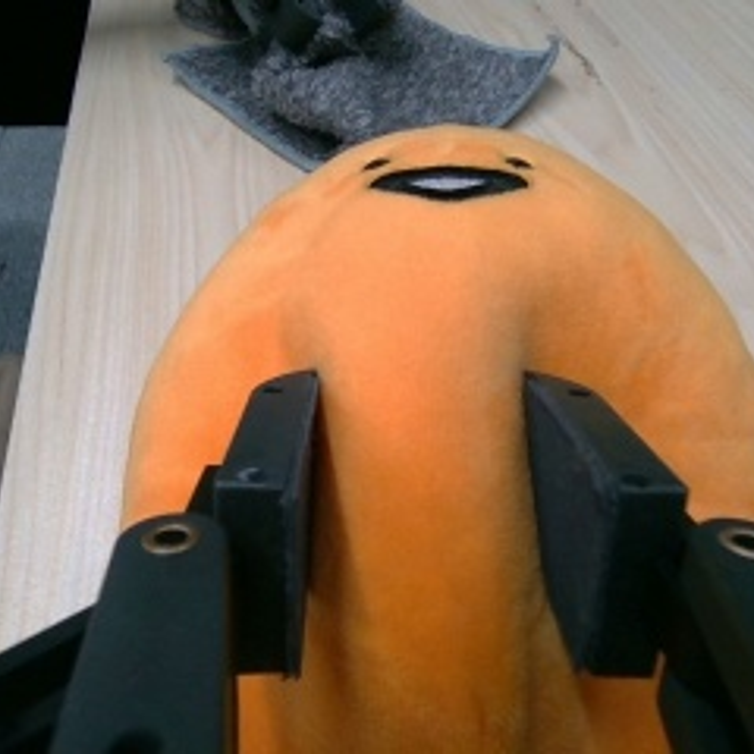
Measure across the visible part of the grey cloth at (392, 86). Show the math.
True size ≈ 17.1 cm
Endpoints: (186, 83), (535, 89)
Size in pixels = √((535 − 186)² + (89 − 83)²) = 349 px
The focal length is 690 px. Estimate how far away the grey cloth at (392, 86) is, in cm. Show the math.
Distance from the camera = focal length × true size ÷ size in pixels = 690 × 17.1 ÷ 349 = 33.8 cm
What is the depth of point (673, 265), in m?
0.126
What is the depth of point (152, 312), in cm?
24.8
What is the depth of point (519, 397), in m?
0.098
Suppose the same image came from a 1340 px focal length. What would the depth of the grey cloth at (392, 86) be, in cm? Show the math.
Distance from the camera = focal length × true size ÷ size in pixels = 1340 × 17.1 ÷ 349 = 65.7 cm
